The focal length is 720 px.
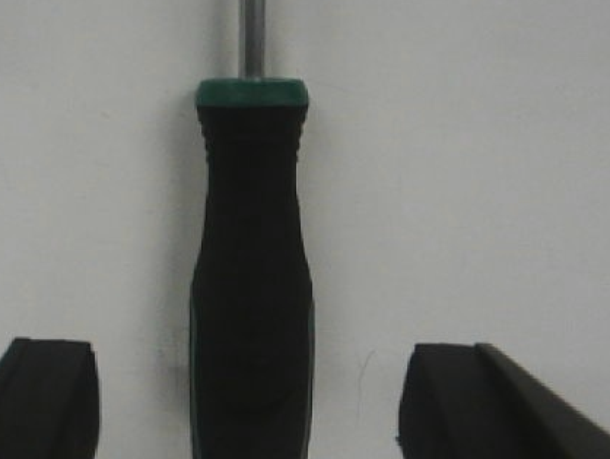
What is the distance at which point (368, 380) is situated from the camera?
203 mm

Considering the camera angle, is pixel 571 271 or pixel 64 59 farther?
pixel 571 271

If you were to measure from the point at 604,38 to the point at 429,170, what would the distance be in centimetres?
5.6

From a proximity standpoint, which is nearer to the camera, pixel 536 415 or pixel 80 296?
pixel 536 415

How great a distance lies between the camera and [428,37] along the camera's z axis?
0.595 feet

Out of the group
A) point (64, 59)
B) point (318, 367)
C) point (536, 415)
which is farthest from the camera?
point (318, 367)

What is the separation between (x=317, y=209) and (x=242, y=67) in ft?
0.135

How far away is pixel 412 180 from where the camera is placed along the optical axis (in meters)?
0.190

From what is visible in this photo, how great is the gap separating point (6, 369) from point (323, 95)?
107 mm

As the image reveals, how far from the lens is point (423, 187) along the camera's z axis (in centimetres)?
19.1

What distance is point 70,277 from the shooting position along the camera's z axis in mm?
180

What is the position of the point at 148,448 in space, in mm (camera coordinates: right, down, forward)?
(-43, 59, 196)

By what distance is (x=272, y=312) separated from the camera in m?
0.181

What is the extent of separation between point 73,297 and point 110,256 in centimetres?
1.4

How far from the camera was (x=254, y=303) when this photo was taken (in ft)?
0.590

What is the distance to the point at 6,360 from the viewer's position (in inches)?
4.03

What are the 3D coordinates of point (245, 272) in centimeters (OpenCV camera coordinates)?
(-1.5, 1.1, 17.9)

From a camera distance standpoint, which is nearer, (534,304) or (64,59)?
(64,59)

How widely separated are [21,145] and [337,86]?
0.078m

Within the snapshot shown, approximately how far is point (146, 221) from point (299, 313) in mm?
46

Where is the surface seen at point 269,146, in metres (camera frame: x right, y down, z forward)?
(-0.009, -0.020, 0.173)

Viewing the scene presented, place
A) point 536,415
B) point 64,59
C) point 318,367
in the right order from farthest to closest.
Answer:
point 318,367 → point 64,59 → point 536,415

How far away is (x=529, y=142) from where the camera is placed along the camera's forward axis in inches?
7.63
